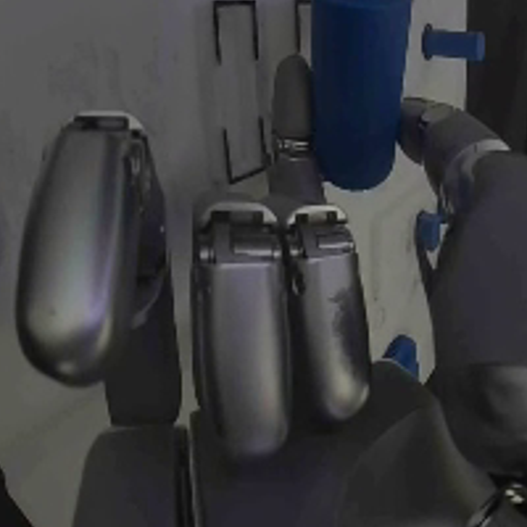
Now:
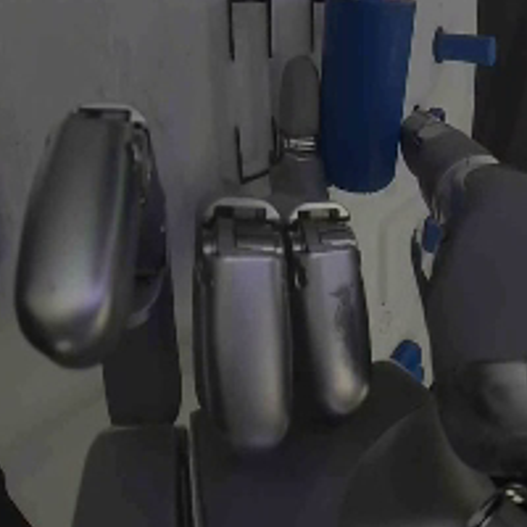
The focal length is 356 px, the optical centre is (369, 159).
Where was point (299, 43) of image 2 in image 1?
[286, 44]
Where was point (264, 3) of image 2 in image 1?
[249, 6]
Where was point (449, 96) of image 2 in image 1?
[439, 91]
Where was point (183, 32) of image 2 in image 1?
[173, 38]
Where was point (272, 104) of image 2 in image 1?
[262, 105]
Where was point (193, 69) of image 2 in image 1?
[184, 74]
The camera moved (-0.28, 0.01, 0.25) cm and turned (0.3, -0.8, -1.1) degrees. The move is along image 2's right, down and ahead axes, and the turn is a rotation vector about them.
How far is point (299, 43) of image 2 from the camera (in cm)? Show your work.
In image 1: (286, 44)
Lens distortion: too large to triangulate
Depth ≈ 14.2 cm
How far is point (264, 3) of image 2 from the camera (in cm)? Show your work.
In image 1: (249, 6)
Lens distortion: too large to triangulate
Depth ≈ 12.6 cm
